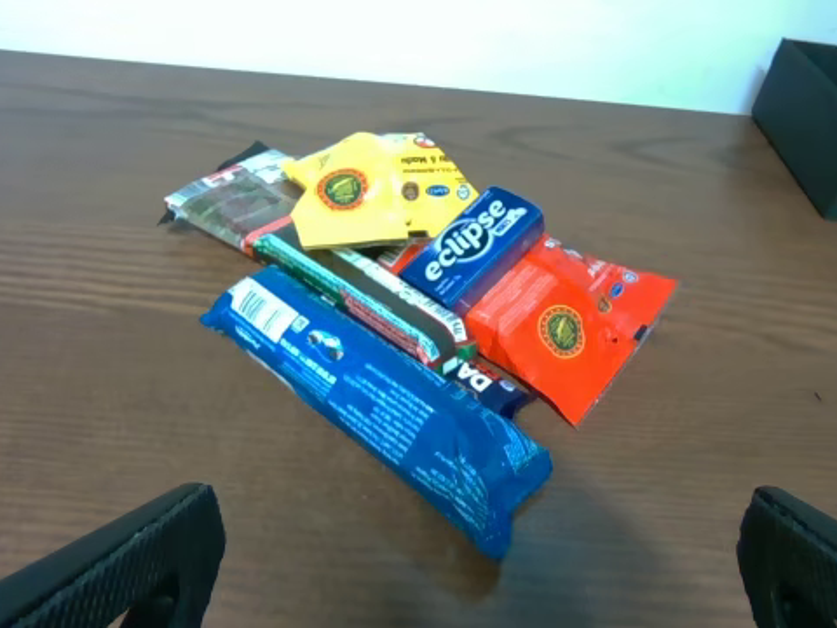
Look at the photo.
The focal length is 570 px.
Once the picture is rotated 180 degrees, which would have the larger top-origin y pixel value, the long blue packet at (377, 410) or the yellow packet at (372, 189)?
the yellow packet

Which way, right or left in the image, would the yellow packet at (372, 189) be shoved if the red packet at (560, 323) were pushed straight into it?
left

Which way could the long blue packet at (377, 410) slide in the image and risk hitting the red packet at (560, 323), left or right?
right

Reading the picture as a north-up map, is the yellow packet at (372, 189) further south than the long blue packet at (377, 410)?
no

